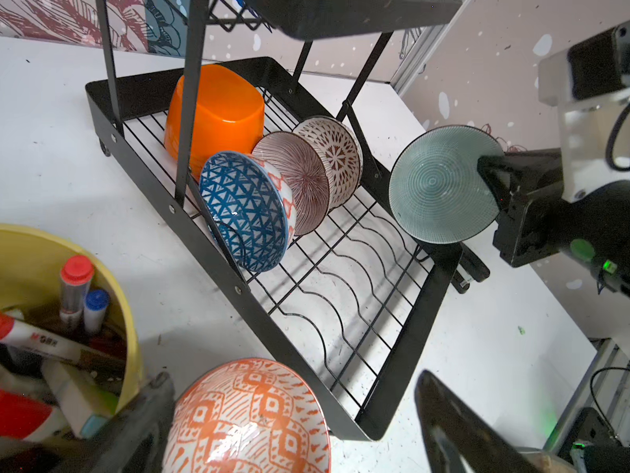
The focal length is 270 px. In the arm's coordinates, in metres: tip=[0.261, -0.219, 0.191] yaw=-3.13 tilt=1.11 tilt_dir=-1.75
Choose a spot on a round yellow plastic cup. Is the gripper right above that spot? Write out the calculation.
Round yellow plastic cup: pixel (19, 237)
Where the gripper would land: (222, 410)
Offset right in the image ≈ -0.110 m
Offset up in the image ≈ 0.050 m
Image right, in the arm's axes = (cos(yaw), sin(yaw)) = (cos(-3.13), sin(-3.13)) = (-1.000, -0.012)
Image up, in the arm's axes = (-sin(yaw), cos(yaw)) = (0.012, -1.000)
Move = offset right × image right + offset up × image up = -0.110 × (-1.000, -0.012) + 0.050 × (0.012, -1.000) = (0.111, -0.049) m
Target = tip + move = (0.261, -0.219) + (0.111, -0.049) = (0.372, -0.268) m
Length of the move = √(0.111² + (-0.049)²) = 0.121 m
Lined up (within 0.02 m)? 0.121 ≥ 0.02, so no
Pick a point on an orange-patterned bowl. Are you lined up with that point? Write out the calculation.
Orange-patterned bowl: pixel (248, 422)
Where the gripper would land: (222, 410)
Offset right in the image ≈ 0.022 m
Offset up in the image ≈ -0.007 m
Image right, in the arm's axes = (cos(yaw), sin(yaw)) = (cos(-3.13), sin(-3.13)) = (-1.000, -0.012)
Image up, in the arm's axes = (-sin(yaw), cos(yaw)) = (0.012, -1.000)
Move = offset right × image right + offset up × image up = 0.022 × (-1.000, -0.012) + (-0.007) × (0.012, -1.000) = (-0.022, 0.007) m
Target = tip + move = (0.261, -0.219) + (-0.022, 0.007) = (0.239, -0.212) m
Length of the move = √((-0.022)² + 0.007²) = 0.023 m
Lined up (within 0.02 m)? 0.023 ≥ 0.02, so no
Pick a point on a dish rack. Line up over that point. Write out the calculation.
Dish rack: pixel (169, 209)
Where the gripper would land: (222, 410)
Offset right in the image ≈ -0.076 m
Offset up in the image ≈ 0.156 m
Image right, in the arm's axes = (cos(yaw), sin(yaw)) = (cos(-3.13), sin(-3.13)) = (-1.000, -0.012)
Image up, in the arm's axes = (-sin(yaw), cos(yaw)) = (0.012, -1.000)
Move = offset right × image right + offset up × image up = -0.076 × (-1.000, -0.012) + 0.156 × (0.012, -1.000) = (0.078, -0.155) m
Target = tip + move = (0.261, -0.219) + (0.078, -0.155) = (0.339, -0.374) m
Length of the move = √(0.078² + (-0.155)²) = 0.174 m
Lined up already (within 0.02 m)? 0.174 ≥ 0.02, so no
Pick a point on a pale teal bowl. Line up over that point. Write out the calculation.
Pale teal bowl: pixel (437, 184)
Where the gripper would land: (222, 410)
Offset right in the image ≈ 0.180 m
Offset up in the image ≈ 0.186 m
Image right, in the arm's axes = (cos(yaw), sin(yaw)) = (cos(-3.13), sin(-3.13)) = (-1.000, -0.012)
Image up, in the arm's axes = (-sin(yaw), cos(yaw)) = (0.012, -1.000)
Move = offset right × image right + offset up × image up = 0.180 × (-1.000, -0.012) + 0.186 × (0.012, -1.000) = (-0.178, -0.188) m
Target = tip + move = (0.261, -0.219) + (-0.178, -0.188) = (0.083, -0.407) m
Length of the move = √((-0.178)² + (-0.188)²) = 0.259 m
Lined up already (within 0.02 m)? 0.259 ≥ 0.02, so no
